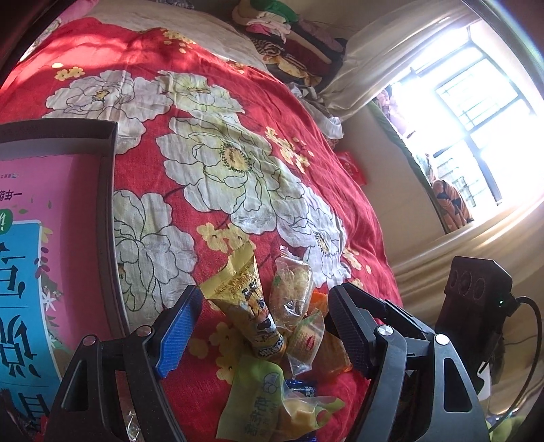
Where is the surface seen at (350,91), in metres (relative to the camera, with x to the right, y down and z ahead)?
(0.660, -1.122, 1.300)

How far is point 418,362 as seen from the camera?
6.0 centimetres

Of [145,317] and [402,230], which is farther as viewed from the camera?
[402,230]

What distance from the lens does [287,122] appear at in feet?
1.27

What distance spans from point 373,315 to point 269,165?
20.9cm

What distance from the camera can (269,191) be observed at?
233 millimetres

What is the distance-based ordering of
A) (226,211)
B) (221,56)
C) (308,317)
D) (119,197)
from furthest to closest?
(221,56), (226,211), (308,317), (119,197)

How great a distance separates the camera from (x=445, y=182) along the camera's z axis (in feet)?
3.41

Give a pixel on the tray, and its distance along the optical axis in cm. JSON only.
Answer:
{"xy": [111, 217], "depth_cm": 9.5}

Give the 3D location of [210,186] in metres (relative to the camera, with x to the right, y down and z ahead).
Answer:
(-0.054, -0.044, 0.190)

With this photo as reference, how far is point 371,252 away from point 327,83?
1.60 m

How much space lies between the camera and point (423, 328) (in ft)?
0.49

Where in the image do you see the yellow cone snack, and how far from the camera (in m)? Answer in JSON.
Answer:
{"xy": [243, 302], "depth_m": 0.107}

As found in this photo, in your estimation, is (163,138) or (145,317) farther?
(163,138)

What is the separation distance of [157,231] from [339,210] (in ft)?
0.85

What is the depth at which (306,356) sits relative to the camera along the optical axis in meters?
0.14

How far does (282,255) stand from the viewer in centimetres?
19.7

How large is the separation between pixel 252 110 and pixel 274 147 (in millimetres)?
101

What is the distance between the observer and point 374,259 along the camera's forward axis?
1.200 feet
